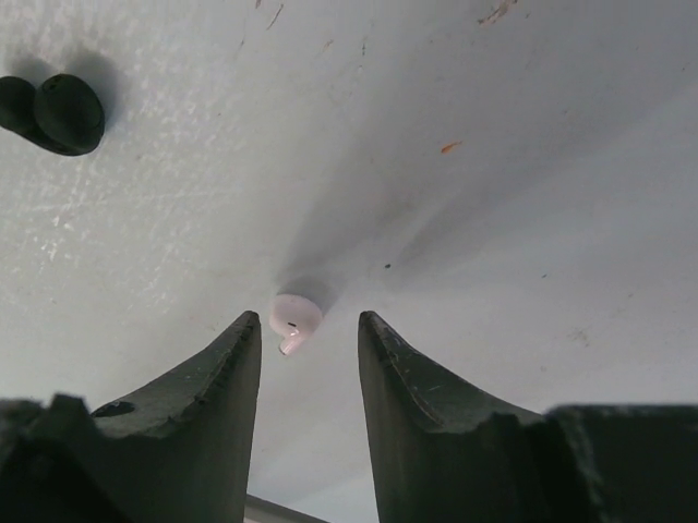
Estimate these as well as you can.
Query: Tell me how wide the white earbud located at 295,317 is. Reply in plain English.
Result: Around 17 mm across.
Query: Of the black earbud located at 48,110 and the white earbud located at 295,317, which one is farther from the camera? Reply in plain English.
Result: The more distant is the white earbud.
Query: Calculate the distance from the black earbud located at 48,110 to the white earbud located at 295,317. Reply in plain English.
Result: Looks like 94 mm.
